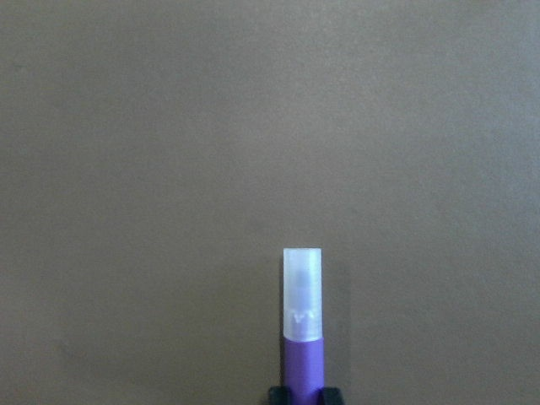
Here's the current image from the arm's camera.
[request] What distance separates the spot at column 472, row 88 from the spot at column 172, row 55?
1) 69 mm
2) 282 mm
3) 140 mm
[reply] 3
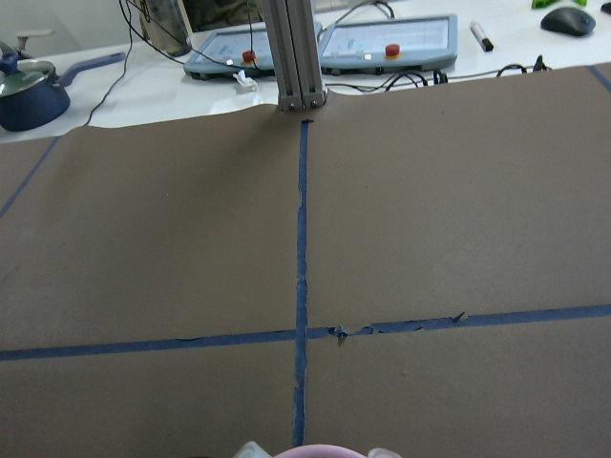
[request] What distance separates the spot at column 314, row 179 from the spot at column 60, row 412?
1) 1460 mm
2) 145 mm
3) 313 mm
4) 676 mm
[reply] 3
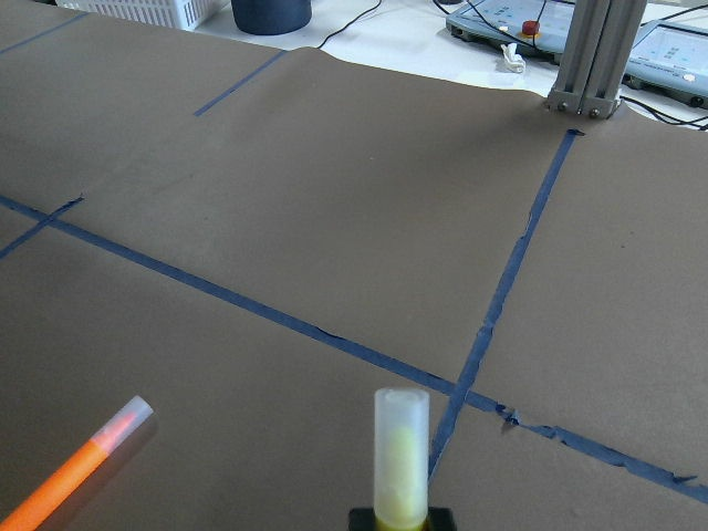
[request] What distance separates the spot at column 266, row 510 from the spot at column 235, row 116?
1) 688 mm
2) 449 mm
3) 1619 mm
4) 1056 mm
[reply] 2
